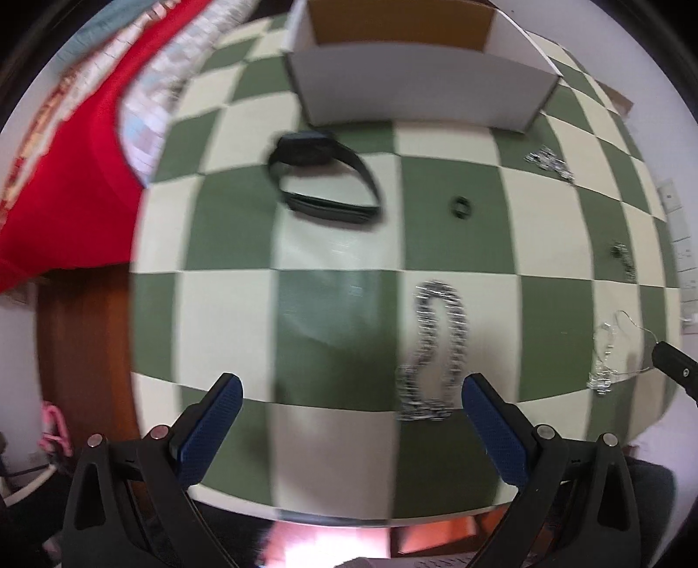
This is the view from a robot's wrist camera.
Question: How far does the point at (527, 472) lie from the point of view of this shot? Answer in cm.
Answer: 5.2 cm

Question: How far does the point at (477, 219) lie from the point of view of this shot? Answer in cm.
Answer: 15.1 cm

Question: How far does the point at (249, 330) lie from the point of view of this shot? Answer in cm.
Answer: 15.3 cm

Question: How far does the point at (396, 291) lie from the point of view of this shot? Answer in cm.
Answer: 14.9 cm

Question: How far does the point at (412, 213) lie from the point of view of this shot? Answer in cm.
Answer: 15.4 cm

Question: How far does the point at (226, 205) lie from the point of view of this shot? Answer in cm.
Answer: 16.6 cm

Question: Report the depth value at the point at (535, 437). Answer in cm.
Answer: 6.1 cm

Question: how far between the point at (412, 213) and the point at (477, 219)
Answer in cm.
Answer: 4.2 cm

